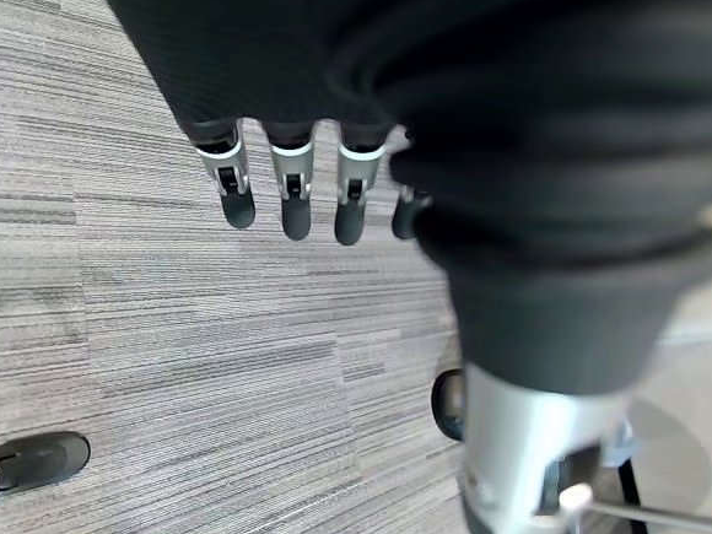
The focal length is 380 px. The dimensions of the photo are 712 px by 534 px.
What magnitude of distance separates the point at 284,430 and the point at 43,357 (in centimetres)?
36.0

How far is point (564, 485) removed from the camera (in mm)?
74

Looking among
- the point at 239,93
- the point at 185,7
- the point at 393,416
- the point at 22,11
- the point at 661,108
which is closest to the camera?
the point at 661,108

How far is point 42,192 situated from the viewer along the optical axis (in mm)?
537

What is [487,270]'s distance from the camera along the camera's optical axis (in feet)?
0.20

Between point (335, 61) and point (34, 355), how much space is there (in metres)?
0.60

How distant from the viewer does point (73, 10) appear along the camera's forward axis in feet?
2.01

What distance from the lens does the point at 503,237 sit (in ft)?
0.19

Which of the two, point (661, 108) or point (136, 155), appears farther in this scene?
point (136, 155)

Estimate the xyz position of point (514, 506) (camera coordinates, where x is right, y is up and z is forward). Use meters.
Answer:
(0.034, -0.051, 0.079)

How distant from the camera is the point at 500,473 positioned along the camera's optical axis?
0.256ft

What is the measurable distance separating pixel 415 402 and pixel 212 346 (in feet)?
1.47

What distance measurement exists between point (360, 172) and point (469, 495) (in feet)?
0.38

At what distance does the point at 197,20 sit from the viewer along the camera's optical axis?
0.07 m

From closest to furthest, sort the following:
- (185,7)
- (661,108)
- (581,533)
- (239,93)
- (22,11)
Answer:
(661,108), (185,7), (239,93), (22,11), (581,533)

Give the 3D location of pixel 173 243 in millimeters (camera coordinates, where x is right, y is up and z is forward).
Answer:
(-290, 36, 616)

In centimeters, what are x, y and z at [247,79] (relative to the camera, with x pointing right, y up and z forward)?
(-2.3, 3.9, 8.3)

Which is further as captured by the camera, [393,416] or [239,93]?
[393,416]

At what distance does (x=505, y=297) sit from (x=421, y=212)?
24 millimetres

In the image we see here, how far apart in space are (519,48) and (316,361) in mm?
700

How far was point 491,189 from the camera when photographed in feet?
0.18

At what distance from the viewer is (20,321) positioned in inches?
19.27

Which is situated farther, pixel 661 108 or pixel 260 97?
pixel 260 97
